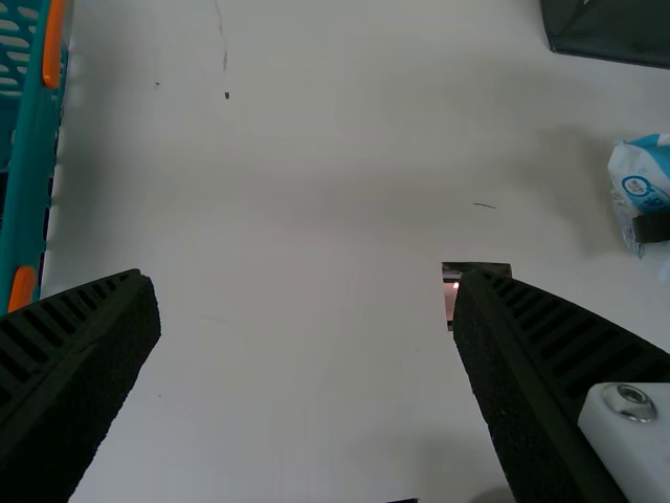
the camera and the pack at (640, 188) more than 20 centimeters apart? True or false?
true
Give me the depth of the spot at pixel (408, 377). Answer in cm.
roughly 33.1 centimeters
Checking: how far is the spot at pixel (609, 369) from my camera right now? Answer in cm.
roughly 7.5 centimeters
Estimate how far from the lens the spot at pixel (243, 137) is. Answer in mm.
roughly 353 millimeters
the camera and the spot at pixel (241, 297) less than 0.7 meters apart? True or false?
true
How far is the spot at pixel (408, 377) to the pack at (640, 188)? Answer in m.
roughly 0.258 meters
